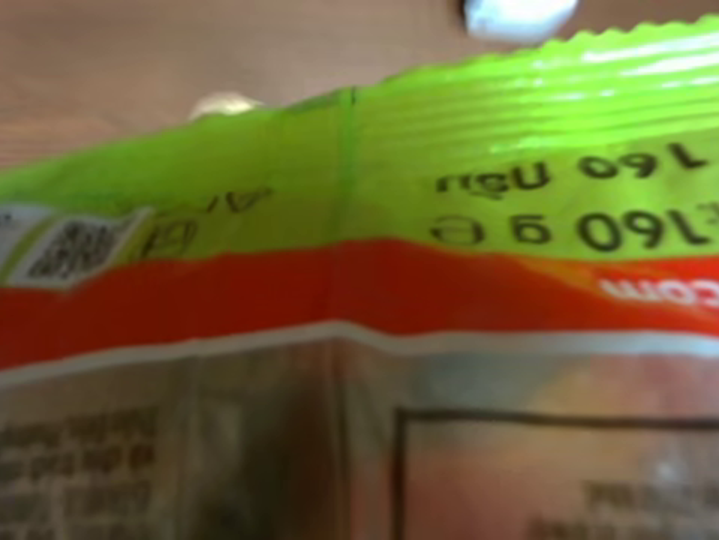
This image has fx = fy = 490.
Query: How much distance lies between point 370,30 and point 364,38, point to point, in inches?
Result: They're about 0.4in apart.
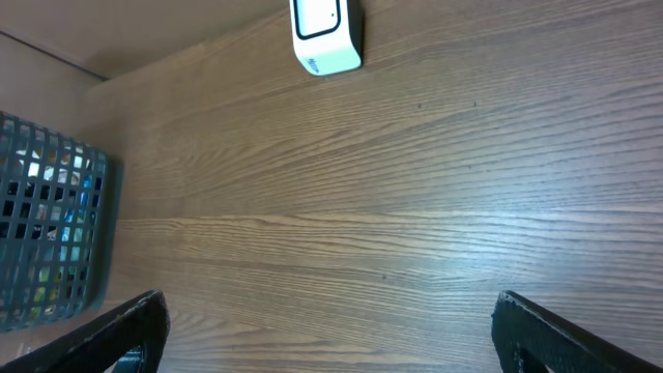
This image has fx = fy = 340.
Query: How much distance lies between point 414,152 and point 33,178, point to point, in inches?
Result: They're about 25.8in apart.
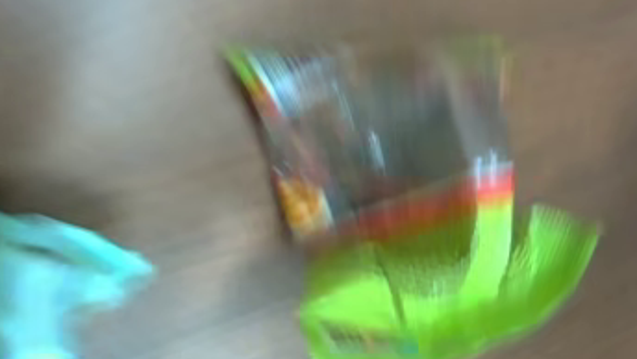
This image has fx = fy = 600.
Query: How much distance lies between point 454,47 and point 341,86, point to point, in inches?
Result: They're about 2.4in apart.
